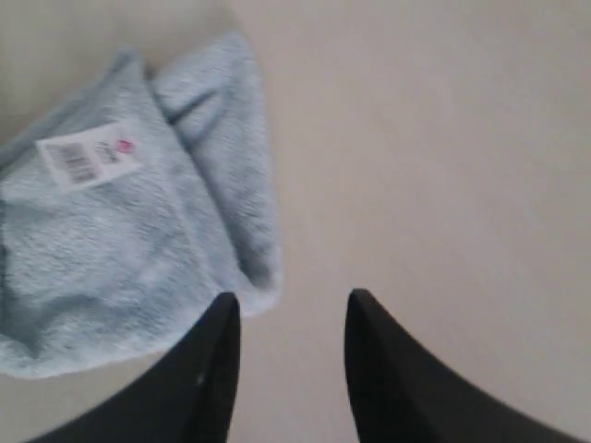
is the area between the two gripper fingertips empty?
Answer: Yes, there's nothing held between the fingertips.
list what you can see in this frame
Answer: A folded blue-grey cloth with a white label on it, a plain light beige surface, and two dark gripper fingers.
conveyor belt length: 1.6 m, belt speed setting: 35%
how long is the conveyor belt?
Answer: The conveyor belt is 1.6 m long.
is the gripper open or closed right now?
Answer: Open, fingers apart
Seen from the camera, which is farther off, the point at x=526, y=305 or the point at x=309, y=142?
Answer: The farther one is the point at x=309, y=142.
